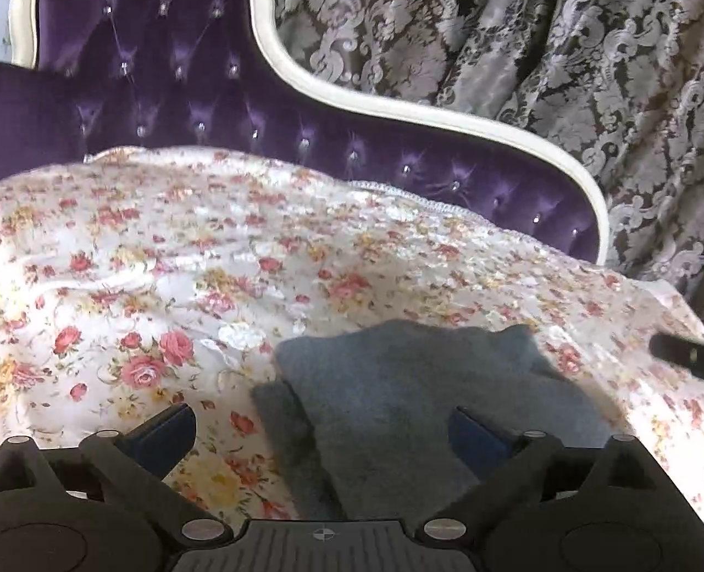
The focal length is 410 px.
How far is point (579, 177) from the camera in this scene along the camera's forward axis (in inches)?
28.76

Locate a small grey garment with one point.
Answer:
(416,405)

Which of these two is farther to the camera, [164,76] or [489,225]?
[489,225]

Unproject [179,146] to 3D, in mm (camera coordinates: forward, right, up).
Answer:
(599, -275, 232)

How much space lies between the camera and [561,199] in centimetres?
72.9

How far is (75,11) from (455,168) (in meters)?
0.728

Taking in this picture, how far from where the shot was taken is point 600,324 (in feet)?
1.621

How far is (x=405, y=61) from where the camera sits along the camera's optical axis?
2.263 feet

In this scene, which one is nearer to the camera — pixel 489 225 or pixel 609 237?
pixel 489 225

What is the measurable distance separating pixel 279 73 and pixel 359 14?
18.8 cm

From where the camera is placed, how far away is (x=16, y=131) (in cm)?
40.1

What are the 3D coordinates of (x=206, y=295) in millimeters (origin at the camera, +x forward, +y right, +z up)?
(298, -110, -6)

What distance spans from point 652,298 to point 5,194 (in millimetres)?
1146

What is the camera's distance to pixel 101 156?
1.842ft

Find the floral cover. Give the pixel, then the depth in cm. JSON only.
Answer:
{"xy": [108, 278], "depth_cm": 29.4}

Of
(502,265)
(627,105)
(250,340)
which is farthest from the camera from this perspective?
(627,105)

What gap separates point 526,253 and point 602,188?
0.330 m

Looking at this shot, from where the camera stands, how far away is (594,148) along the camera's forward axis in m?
0.719

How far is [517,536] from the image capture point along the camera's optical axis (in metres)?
0.055
